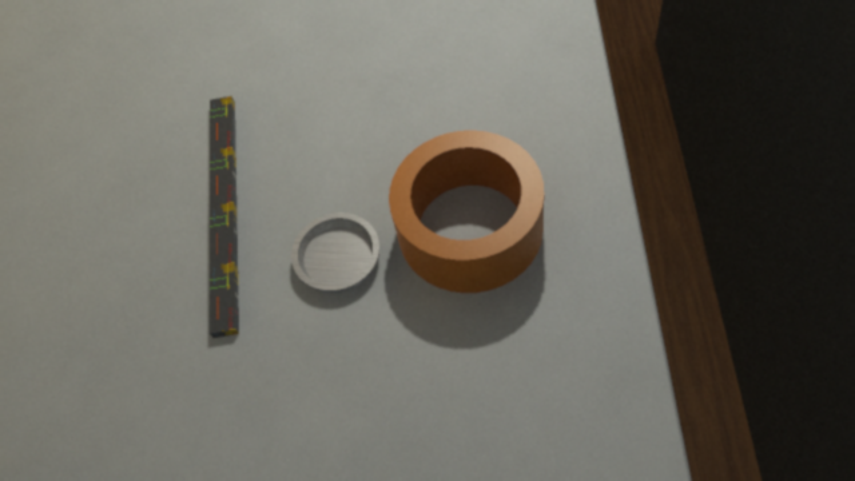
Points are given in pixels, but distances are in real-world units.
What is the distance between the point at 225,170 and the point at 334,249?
about 117 mm
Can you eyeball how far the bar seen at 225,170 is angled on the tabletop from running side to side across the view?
about 82 degrees
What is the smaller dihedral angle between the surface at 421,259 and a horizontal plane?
about 90 degrees
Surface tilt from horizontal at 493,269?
about 90 degrees
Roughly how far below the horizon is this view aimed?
about 59 degrees
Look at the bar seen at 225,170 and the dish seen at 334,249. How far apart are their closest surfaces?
about 43 mm
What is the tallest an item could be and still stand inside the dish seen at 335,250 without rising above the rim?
about 9 mm
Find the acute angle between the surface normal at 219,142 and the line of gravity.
about 0 degrees
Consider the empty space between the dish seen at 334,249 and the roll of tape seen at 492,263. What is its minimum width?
about 14 mm
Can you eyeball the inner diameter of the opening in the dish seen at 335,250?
about 55 mm
